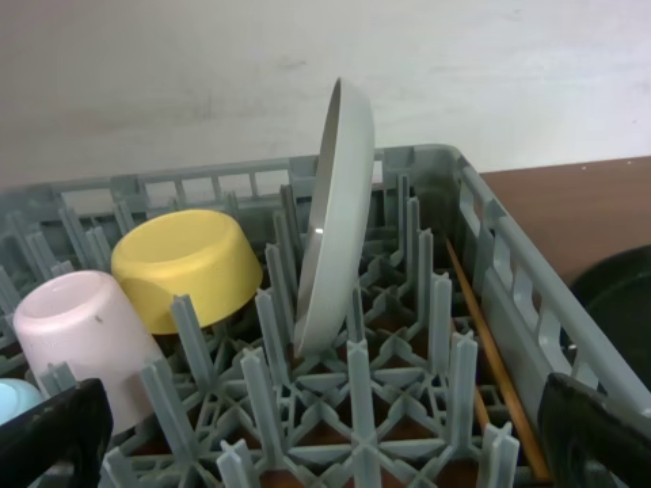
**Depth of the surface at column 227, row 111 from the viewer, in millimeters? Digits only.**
573

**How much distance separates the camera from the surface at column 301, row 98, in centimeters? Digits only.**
56.6

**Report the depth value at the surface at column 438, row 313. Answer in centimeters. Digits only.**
27.5

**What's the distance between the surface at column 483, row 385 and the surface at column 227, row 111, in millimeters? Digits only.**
454

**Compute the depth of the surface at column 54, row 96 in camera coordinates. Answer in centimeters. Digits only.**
56.2

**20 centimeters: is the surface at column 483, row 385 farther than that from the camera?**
Yes

